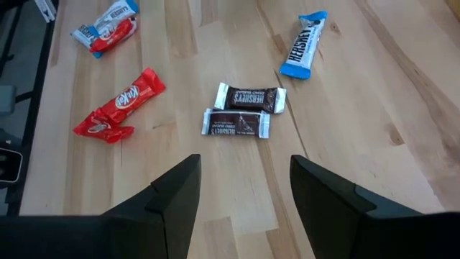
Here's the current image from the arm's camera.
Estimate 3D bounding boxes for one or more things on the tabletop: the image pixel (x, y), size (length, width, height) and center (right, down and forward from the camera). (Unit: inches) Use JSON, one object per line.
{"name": "blue white chocolate bar", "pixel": [298, 63], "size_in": [3.7, 1.3, 0.6], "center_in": [3.4, -3.9, 10.7]}

